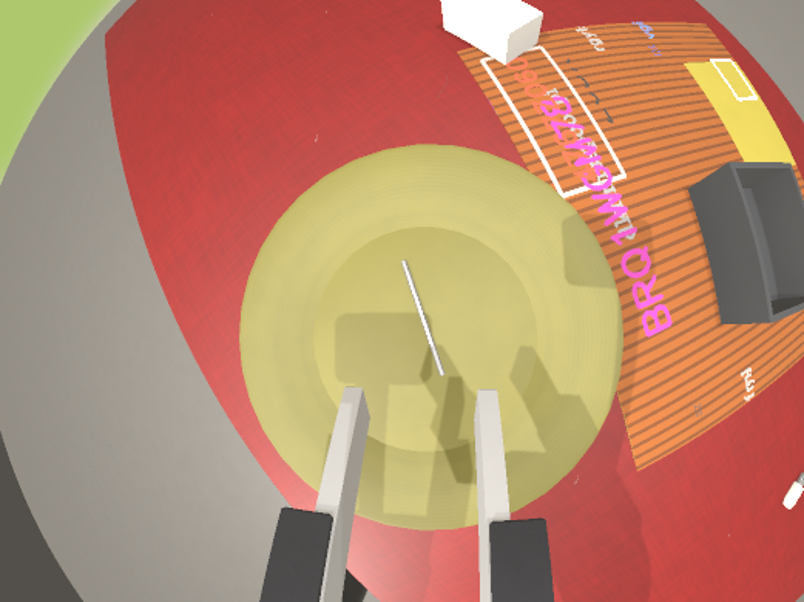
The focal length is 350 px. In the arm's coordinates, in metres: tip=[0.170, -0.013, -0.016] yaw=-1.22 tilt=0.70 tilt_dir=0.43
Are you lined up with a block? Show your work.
Block: at (491, 20)
Going straight down, the gripper lands at: (435, 378)
Offset right in the picture ~ 0.044 m
Offset up in the picture ~ 0.255 m
Picture right, in the arm's axes = (cos(yaw), sin(yaw)) = (cos(-1.22), sin(-1.22)) = (0.344, -0.939)
Picture up, in the arm's axes = (-sin(yaw), cos(yaw)) = (0.939, 0.344)
Move = offset right * picture right + offset up * picture up = 0.044 * (0.344, -0.939) + 0.255 * (0.939, 0.344) = (0.255, 0.046) m
New position = tip + move = (0.170, -0.013) + (0.255, 0.046) = (0.425, 0.033) m
Distance to move = sqrt(0.255**2 + 0.046**2) = 0.259 m
Lined up (within 0.02 m)? 0.259 >= 0.02, so no
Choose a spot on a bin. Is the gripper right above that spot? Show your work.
Bin: at (741, 244)
Going straight down, the gripper lands at: (435, 378)
Offset right in the picture ~ 0.207 m
Offset up in the picture ~ 0.088 m
Picture right, in the arm's axes = (cos(yaw), sin(yaw)) = (cos(-1.22), sin(-1.22)) = (0.344, -0.939)
Picture up, in the arm's axes = (-sin(yaw), cos(yaw)) = (0.939, 0.344)
Move = offset right * picture right + offset up * picture up = 0.207 * (0.344, -0.939) + 0.088 * (0.939, 0.344) = (0.154, -0.164) m
New position = tip + move = (0.170, -0.013) + (0.154, -0.164) = (0.324, -0.177) m
Distance to move = sqrt(0.154**2 + (-0.164)**2) = 0.225 m
Lined up (within 0.02 m)? 0.225 >= 0.02, so no
